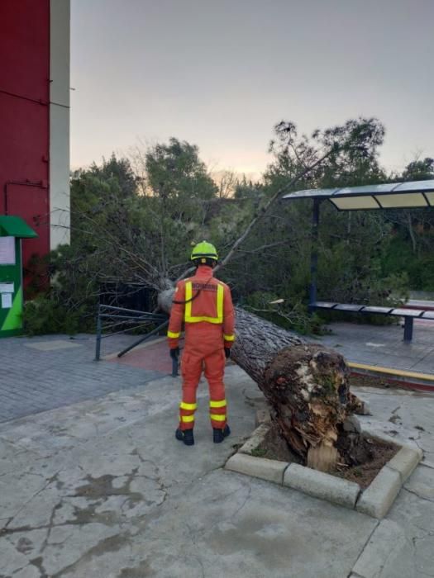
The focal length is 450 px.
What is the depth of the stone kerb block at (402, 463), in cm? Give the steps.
Opposite edges: (417, 447), (397, 471)
True size: about 23.8 cm
Size in the image = sqrt((417 - 397)^2 + (471 - 447)^2) = 31 px
Depth = focal length * true size / size in the image = 450 * 23.8 / 31 = 345.5 cm
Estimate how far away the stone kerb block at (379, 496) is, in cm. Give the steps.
Opposite edges: (394, 469), (368, 515)
True size: about 33.6 cm
Size in the image = sqrt((394 - 368)^2 + (515 - 469)^2) = 53 px
Depth = focal length * true size / size in the image = 450 * 33.6 / 53 = 285.3 cm
